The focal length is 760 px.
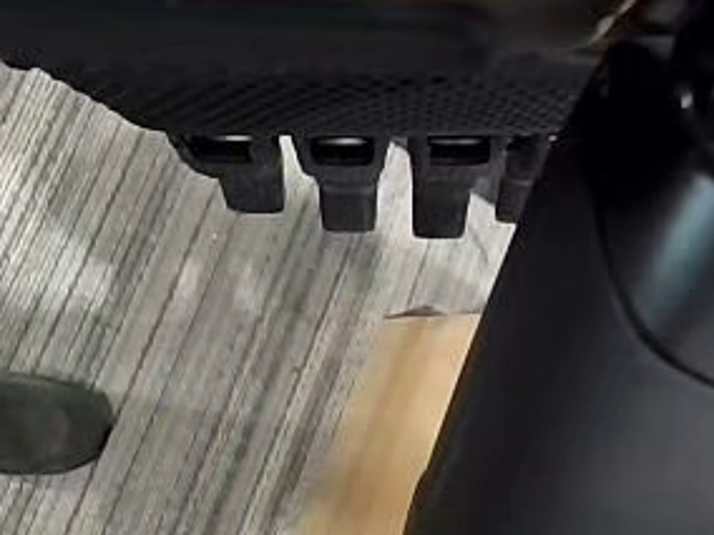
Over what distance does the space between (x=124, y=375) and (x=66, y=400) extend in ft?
0.134

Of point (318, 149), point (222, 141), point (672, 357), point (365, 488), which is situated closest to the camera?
point (672, 357)

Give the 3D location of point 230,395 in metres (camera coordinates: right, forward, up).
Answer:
(-0.090, 0.554, -0.093)

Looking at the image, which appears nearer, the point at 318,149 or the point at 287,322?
the point at 318,149

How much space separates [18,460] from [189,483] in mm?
111

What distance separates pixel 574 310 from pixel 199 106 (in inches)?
2.67

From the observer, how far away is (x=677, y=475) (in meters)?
0.064

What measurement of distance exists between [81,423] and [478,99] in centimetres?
47.1

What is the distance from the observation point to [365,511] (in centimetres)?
50.0

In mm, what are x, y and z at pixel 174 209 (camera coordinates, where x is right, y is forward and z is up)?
(-129, 556, 41)

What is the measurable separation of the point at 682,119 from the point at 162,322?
514 mm

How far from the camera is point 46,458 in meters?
0.499

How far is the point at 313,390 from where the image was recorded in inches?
22.57

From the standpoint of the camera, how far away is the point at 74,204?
53.7cm

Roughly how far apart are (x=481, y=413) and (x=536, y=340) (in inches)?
0.46

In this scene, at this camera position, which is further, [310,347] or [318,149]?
[310,347]

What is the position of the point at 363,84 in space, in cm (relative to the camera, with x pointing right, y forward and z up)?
(0.1, 10.8, 2.6)

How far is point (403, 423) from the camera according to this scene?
20.08 inches

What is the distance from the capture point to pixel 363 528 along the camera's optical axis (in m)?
0.493

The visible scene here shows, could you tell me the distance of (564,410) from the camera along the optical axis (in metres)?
0.066

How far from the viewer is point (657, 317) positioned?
0.059m

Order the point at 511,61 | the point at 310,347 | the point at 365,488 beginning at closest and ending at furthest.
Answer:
1. the point at 511,61
2. the point at 365,488
3. the point at 310,347

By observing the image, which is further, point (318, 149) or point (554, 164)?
point (318, 149)
